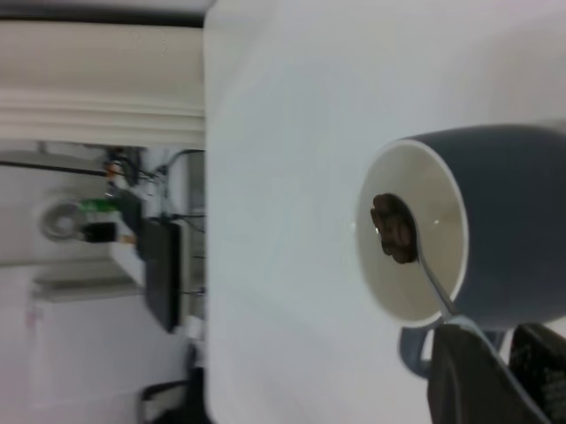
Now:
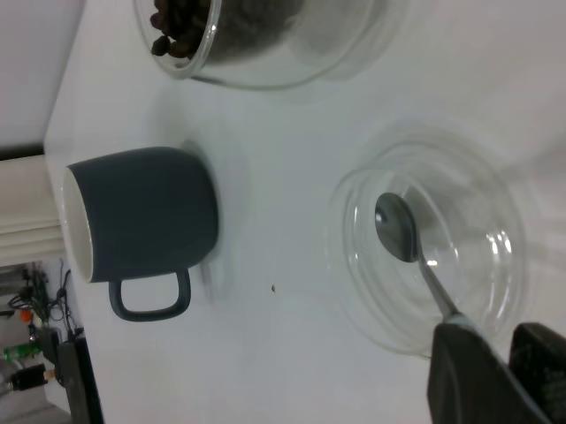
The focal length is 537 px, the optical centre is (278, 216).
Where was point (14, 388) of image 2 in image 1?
[83, 239]
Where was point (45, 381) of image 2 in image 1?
[115, 240]
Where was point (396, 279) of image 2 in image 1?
out of view
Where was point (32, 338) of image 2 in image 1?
[108, 194]
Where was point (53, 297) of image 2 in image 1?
[148, 168]
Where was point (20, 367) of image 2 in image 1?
[92, 219]
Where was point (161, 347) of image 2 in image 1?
[352, 337]
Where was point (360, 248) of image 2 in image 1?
out of view
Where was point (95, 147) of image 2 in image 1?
[308, 53]
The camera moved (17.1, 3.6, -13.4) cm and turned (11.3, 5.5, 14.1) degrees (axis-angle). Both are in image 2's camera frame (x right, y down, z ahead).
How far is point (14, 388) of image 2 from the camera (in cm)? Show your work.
In image 1: (83, 239)
Lens distortion: small
With the camera's turn undone = (83, 239) rotated by (-11.3, -5.5, -14.1) degrees = (40, 408)
Parallax in x = 40 - 14 = 26 px
Pixels from centre = 40 - 278 = -238 px
Depth = (focal length * move right - pixels from centre * move ahead) / parallax = (537 * 17.1 - (-238) * (-13.4)) / 26 = (9182.7 - 3189.2) / 26 = 5993.5 / 26 = 230.5 cm
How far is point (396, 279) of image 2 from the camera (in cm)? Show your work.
In image 1: out of view, so can't triangulate
Estimated depth ≈ 23.3 cm
